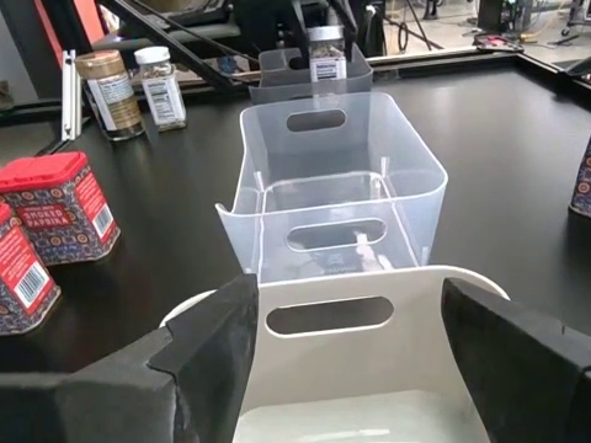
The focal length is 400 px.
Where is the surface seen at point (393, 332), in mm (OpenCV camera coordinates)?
(48, 55, 193)

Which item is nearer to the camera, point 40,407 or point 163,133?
point 40,407

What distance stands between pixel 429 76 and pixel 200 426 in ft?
2.431

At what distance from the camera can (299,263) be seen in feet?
0.824

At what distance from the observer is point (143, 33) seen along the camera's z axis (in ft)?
2.108

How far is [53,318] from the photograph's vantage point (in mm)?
303

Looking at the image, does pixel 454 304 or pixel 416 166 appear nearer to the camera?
pixel 454 304

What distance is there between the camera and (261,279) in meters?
0.263

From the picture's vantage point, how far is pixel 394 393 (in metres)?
0.214

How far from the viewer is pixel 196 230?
14.84 inches

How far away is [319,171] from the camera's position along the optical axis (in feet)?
1.407

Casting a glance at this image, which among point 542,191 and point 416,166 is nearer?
point 416,166

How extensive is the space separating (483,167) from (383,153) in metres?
0.106

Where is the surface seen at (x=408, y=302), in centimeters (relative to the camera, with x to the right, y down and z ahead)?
(5.3, 3.7, 18.3)

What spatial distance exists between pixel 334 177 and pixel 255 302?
332mm

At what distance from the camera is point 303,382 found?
0.210 m

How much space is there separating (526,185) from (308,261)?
24.7cm
